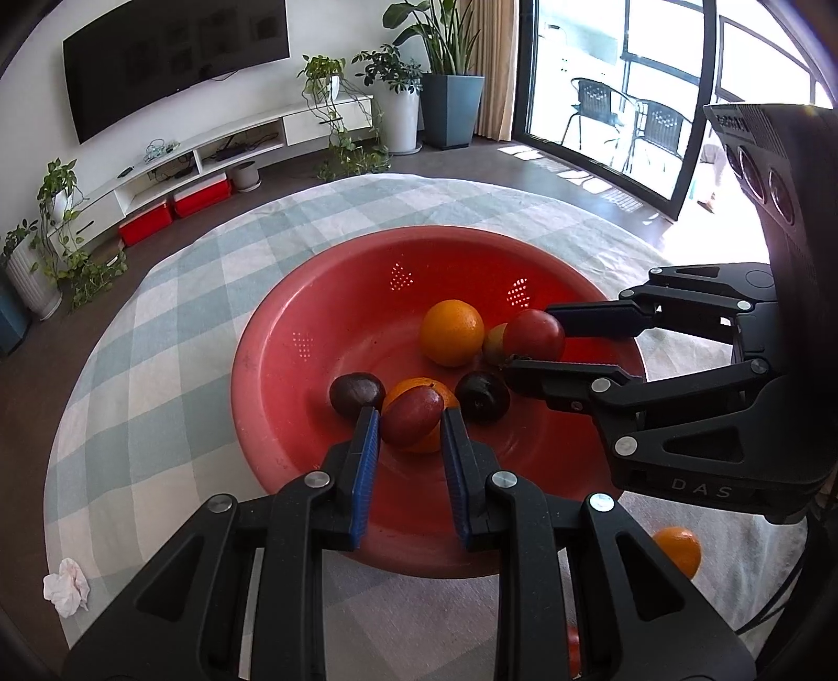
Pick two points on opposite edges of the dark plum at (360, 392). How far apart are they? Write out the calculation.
Real size ≈ 2.8 cm
Endpoints: (332, 406), (381, 382)
Size in pixels = √((381 - 332)² + (406 - 382)²) = 55 px
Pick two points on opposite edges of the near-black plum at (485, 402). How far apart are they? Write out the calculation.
Real size ≈ 2.8 cm
Endpoints: (474, 371), (493, 422)
Size in pixels = √((493 - 474)² + (422 - 371)²) = 54 px
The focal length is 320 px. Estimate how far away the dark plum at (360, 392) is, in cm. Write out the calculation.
Distance from the camera = focal length × real size / size in pixels = 320 × 2.8 / 55 = 16.3 cm
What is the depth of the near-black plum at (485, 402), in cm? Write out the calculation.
Distance from the camera = focal length × real size / size in pixels = 320 × 2.8 / 54 = 16.6 cm
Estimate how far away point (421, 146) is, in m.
1.939
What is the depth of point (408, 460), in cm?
15.3
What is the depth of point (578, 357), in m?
0.163
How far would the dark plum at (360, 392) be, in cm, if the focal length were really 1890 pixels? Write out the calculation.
Distance from the camera = focal length × real size / size in pixels = 1890 × 2.8 / 55 = 96.2 cm
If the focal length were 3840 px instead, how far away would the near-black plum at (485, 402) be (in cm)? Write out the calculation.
Distance from the camera = focal length × real size / size in pixels = 3840 × 2.8 / 54 = 199.1 cm
